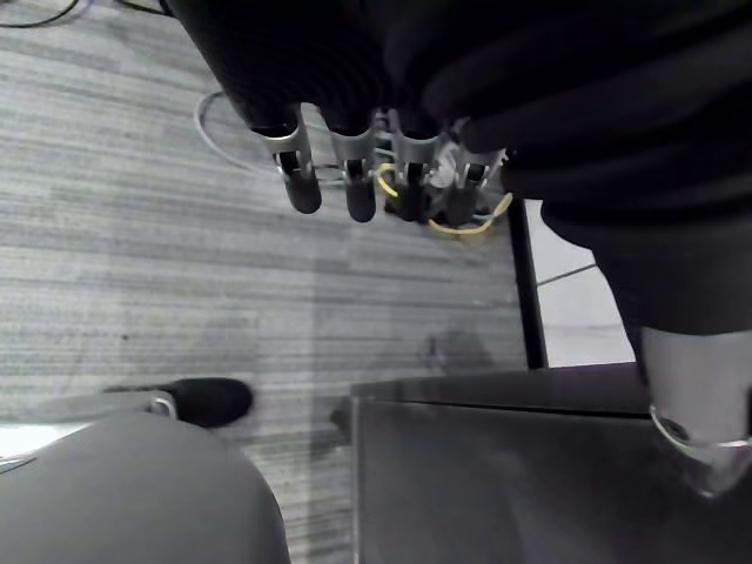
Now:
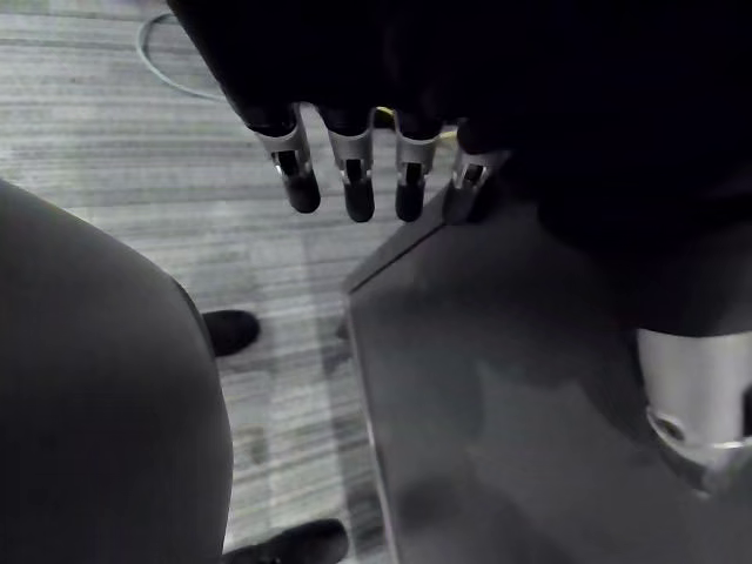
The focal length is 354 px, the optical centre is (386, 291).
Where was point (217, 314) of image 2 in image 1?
[214, 381]
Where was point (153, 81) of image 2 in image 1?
[203, 147]
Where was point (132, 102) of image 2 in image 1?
[179, 164]
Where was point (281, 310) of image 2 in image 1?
[278, 385]
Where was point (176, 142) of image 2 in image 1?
[212, 206]
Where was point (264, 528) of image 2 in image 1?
out of view
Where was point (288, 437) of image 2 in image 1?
hidden
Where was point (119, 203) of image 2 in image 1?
[142, 256]
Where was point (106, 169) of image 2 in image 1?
[138, 222]
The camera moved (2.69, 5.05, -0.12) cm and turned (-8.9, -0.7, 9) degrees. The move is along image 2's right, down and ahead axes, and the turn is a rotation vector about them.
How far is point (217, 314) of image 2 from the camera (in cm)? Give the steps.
Match in image 1: (214, 381)
Lens distortion: small
Without the rotation = (214, 381) rotated by (8.9, 0.7, -9) degrees = (236, 348)
Parallax in y = 348 − 314 = 34 px
Pixels from centre = 348 − 291 = 57 px
Depth = (focal length × move down − pixels from centre × move ahead) ÷ parallax = (354 × 5.05 − 57 × (-0.12)) ÷ 34 = (1787.7 − (-6.84)) ÷ 34 = 1794.54 ÷ 34 = 52.8 cm
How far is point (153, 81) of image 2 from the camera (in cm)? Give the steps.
Match in image 1: (203, 147)
Lens distortion: small
Without the rotation = (203, 147) rotated by (8.9, 0.7, -9) degrees = (169, 113)
Parallax in y = 113 − 81 = 32 px
Pixels from centre = 113 − 291 = -178 px
Depth = (focal length × move down − pixels from centre × move ahead) ÷ parallax = (354 × 5.05 − (-178) × (-0.12)) ÷ 32 = (1787.7 − 21.36) ÷ 32 = 1766.34 ÷ 32 = 55.2 cm
